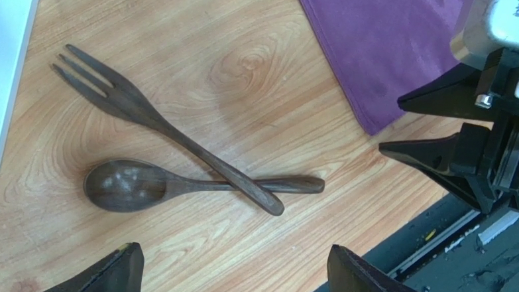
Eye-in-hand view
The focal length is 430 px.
fingers to the dark wooden fork at <122, 101> forward along the gripper's pointing direction: 129 mm.
fingers to the matching dark wooden spoon at <128, 184> forward along the gripper's pointing direction: 87 mm.
L/R offset from the fingertips to the matching dark wooden spoon at <128, 184>: Left: 63 mm.
lateral gap from the fingertips to the dark wooden fork at <122, 101>: Left: 69 mm.
